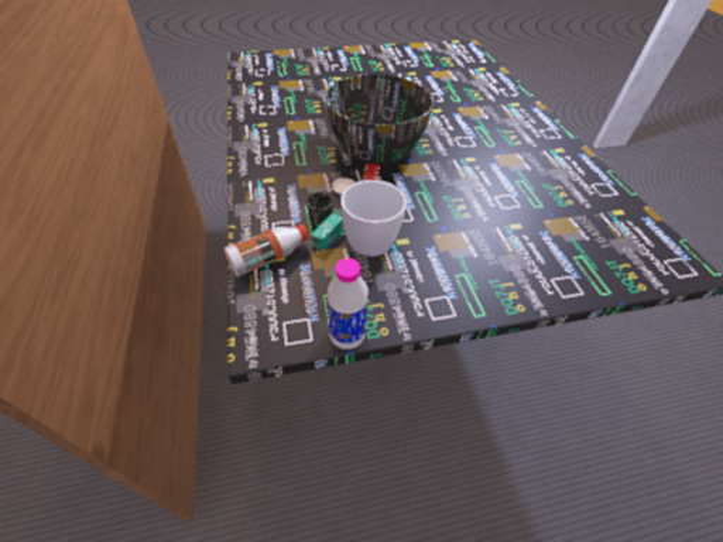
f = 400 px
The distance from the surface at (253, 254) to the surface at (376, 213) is 10 inches.
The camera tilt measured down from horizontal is 49 deg.
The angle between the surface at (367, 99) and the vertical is 15 deg.
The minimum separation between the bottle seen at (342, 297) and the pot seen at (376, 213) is 5 inches.
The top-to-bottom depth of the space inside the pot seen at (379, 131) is 5 inches.
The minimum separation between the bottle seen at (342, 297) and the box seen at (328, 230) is 6 inches.
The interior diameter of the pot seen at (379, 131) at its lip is 9 inches.
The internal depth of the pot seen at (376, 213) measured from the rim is 4 inches.
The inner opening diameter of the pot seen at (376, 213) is 4 inches.
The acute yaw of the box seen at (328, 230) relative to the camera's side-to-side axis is 58 deg.
